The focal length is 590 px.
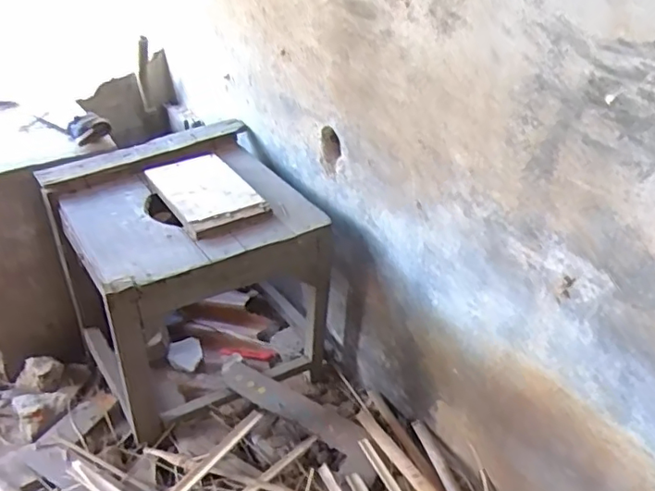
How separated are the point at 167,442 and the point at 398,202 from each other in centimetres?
66.8

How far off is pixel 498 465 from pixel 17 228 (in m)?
1.042

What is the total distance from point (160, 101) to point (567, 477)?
1.455m

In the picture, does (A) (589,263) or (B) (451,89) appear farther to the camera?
(B) (451,89)

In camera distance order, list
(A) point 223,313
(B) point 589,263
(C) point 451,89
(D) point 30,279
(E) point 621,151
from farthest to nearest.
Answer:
(A) point 223,313 > (D) point 30,279 > (C) point 451,89 > (B) point 589,263 > (E) point 621,151

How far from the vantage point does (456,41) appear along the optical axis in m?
0.831

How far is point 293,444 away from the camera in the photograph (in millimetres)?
1201

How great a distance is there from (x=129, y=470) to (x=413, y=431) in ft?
1.875

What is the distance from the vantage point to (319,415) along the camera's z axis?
1.234 metres

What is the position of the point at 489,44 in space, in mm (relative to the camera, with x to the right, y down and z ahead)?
(216, -267, 795)

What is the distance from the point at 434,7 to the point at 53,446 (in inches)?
40.64

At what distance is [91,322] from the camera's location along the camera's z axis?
4.325 ft

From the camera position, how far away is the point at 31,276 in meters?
1.306

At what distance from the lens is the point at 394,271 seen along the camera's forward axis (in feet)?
3.771

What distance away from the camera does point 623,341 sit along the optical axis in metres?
0.744

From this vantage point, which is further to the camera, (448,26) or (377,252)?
(377,252)

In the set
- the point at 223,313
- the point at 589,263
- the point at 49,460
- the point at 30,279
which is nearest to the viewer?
the point at 589,263

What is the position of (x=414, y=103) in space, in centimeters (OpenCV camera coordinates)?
(13.6, -22.1, 92.6)

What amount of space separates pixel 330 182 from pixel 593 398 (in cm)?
60.6

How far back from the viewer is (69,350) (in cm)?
148.0

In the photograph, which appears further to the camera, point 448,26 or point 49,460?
point 49,460

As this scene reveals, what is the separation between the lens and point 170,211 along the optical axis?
1.136 meters

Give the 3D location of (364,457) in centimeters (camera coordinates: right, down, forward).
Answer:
(7.3, 41.6, 116.5)
